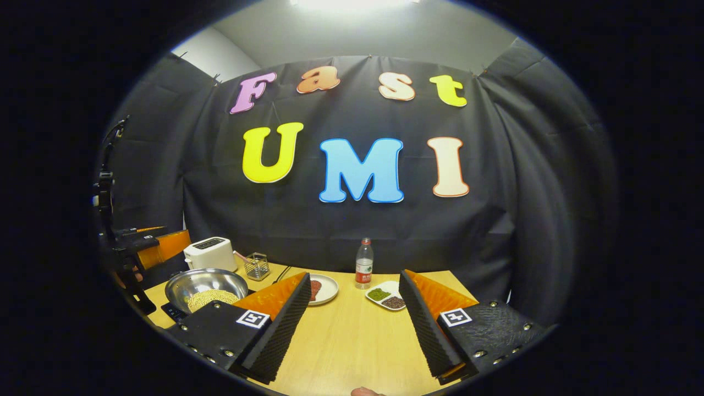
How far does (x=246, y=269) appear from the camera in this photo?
56.9 centimetres

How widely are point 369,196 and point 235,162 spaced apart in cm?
72.5

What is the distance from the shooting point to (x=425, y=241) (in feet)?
2.165

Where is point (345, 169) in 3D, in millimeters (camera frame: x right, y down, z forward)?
(-30, -150, 706)

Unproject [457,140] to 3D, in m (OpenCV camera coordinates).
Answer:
(0.467, -0.314, 0.646)

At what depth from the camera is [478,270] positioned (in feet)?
1.999

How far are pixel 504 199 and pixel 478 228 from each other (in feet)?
0.637

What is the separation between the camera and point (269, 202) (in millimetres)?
740

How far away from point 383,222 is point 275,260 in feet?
1.769

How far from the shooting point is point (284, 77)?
2.449 ft

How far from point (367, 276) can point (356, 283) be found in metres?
0.058

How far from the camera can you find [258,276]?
1.825 feet

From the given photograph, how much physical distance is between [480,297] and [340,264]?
75.0 cm

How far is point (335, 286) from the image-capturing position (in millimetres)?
557

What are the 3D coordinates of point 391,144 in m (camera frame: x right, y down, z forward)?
(0.161, -0.273, 0.685)

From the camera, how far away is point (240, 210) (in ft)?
2.484

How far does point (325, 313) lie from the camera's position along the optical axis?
0.424m

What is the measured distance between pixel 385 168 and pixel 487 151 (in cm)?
51.6
